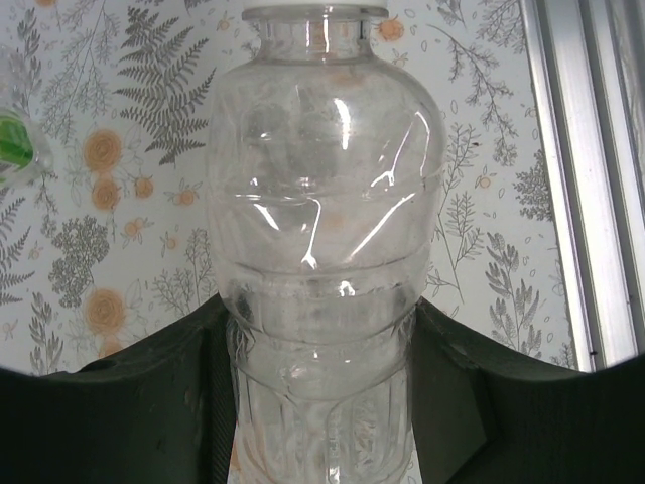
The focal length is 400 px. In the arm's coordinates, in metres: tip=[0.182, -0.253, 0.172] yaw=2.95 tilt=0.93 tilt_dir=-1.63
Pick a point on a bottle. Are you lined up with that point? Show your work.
Bottle: pixel (294, 282)
Going straight down, the gripper lands at: (321, 292)
Gap right in the picture ~ 0.007 m (measured parallel to the ground, though from here the point appears left of the landing spot)
Gap up in the picture ~ 0.006 m
Picture right, in the arm's axes = (cos(yaw), sin(yaw)) = (cos(2.95), sin(2.95)) = (-0.982, 0.190)
Picture up, in the arm's axes = (-sin(yaw), cos(yaw)) = (-0.190, -0.982)
Move = gap right * picture right + gap up * picture up = 0.007 * (-0.982, 0.190) + 0.006 * (-0.190, -0.982) = (-0.008, -0.005) m
Target = tip + move = (0.182, -0.253) + (-0.008, -0.005) = (0.174, -0.258) m
Distance to move = sqrt((-0.008)**2 + (-0.005)**2) = 0.009 m
Lined up (within 0.02 m)? 0.009 < 0.02, so yes
